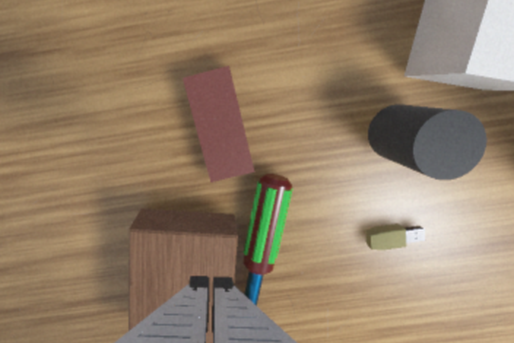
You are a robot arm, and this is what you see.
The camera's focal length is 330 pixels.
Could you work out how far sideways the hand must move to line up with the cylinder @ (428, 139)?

Right by 0.101 metres

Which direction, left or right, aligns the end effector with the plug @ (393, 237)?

Right

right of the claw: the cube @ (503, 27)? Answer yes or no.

Yes

